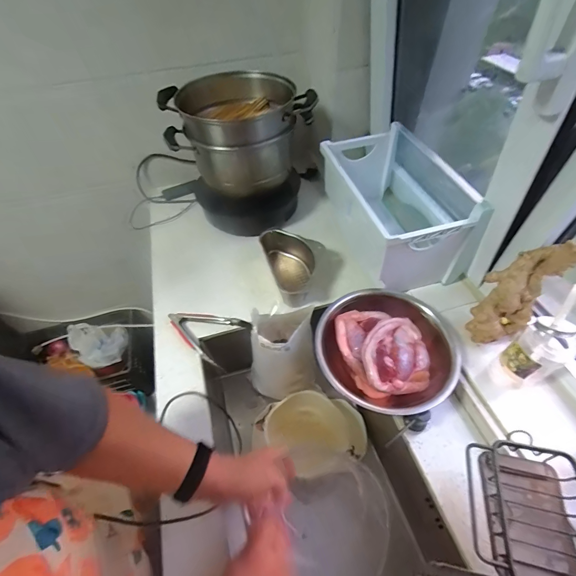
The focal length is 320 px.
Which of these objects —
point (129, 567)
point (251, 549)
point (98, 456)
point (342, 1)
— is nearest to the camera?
point (98, 456)

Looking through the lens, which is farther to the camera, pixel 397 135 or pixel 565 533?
pixel 397 135

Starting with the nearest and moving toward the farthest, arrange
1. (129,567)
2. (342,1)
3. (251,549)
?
1. (251,549)
2. (129,567)
3. (342,1)

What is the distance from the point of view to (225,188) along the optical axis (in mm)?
923

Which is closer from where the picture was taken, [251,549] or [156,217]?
[251,549]

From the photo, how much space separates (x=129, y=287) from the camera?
52.20 inches

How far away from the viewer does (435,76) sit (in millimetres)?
778

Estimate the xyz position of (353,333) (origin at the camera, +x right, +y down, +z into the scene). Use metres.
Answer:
(0.135, 0.093, 0.646)

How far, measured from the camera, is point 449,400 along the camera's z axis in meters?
0.616

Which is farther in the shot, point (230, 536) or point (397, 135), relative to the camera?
point (397, 135)

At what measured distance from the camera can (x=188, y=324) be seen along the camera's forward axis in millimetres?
739

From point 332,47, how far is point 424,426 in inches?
37.65

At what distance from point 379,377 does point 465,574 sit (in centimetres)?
32.9

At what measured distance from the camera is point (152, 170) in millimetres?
1032

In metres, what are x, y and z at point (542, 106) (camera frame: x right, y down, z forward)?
(0.324, -0.231, 0.403)

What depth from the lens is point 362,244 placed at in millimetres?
959

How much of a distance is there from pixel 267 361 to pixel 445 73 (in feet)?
2.649

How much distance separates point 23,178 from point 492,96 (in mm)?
1267

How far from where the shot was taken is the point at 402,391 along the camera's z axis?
22.92 inches

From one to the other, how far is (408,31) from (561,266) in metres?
0.613

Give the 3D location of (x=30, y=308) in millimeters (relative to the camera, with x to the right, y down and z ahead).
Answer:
(-1054, 83, 1294)

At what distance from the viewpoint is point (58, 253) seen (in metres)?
1.102

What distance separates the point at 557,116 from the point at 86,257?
1309mm
